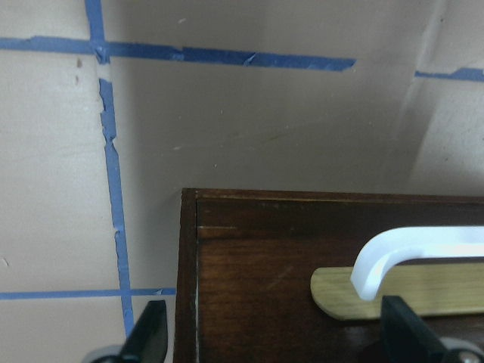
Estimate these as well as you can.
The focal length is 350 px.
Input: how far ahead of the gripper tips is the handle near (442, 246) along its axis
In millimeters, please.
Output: The handle near (442, 246): 46 millimeters.
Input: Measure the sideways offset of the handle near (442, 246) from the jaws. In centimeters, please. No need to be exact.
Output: 10 centimeters to the right or so.
